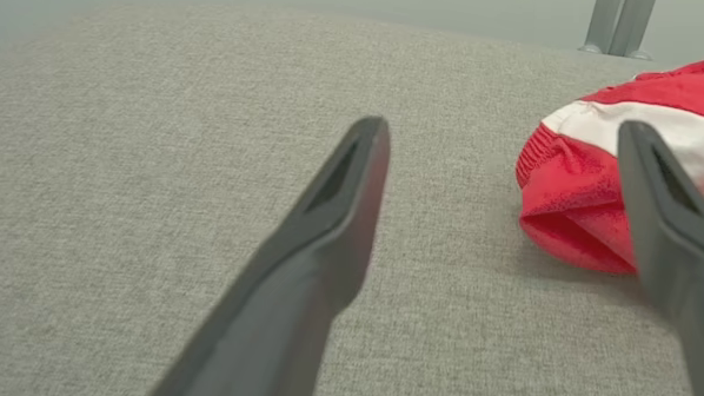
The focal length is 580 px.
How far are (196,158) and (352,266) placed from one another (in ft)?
0.756

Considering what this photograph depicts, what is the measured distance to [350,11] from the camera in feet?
2.463

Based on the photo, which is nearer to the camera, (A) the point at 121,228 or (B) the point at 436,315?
(B) the point at 436,315

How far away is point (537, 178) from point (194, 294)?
138 mm

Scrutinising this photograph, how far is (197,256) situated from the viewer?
0.842 ft

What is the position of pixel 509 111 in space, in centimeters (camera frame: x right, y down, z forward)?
(9.4, -5.1, 33.3)

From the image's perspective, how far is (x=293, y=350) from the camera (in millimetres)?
74

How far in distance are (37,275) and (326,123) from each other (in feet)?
0.468

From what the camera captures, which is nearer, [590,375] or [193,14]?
[590,375]

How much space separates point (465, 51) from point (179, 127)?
200 millimetres

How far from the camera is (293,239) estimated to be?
0.267 feet

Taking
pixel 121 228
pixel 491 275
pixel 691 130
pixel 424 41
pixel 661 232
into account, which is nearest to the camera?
pixel 661 232

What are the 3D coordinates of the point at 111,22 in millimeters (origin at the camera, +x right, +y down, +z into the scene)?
(-167, -125, 434)

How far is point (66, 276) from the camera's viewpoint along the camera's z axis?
0.826ft

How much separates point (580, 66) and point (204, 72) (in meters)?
0.254

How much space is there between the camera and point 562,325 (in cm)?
22.3

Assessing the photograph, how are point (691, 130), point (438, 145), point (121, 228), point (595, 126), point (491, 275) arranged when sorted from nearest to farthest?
point (691, 130), point (595, 126), point (491, 275), point (121, 228), point (438, 145)

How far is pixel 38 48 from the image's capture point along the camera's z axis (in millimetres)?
405

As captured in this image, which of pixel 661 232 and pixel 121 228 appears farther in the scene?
pixel 121 228

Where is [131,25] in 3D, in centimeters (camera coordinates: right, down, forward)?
(-15.2, -12.2, 42.9)

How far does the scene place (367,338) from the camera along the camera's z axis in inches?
8.81

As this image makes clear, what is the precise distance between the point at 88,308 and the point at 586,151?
193mm

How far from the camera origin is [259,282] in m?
0.076
